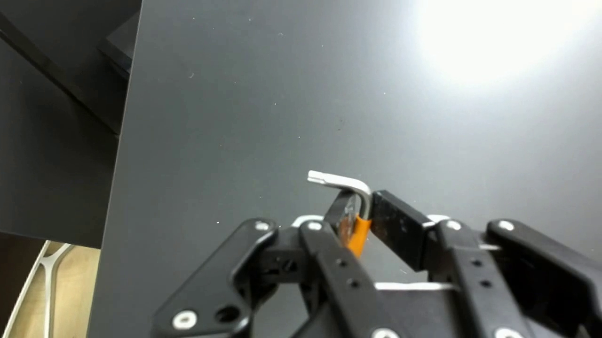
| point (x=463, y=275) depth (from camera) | 0.092 m |
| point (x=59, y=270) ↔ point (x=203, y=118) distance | 1.022 m |
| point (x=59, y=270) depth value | 1.121 m |
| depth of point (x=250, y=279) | 0.096 m |
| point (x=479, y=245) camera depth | 0.112 m |
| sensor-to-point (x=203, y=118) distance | 0.446 m |
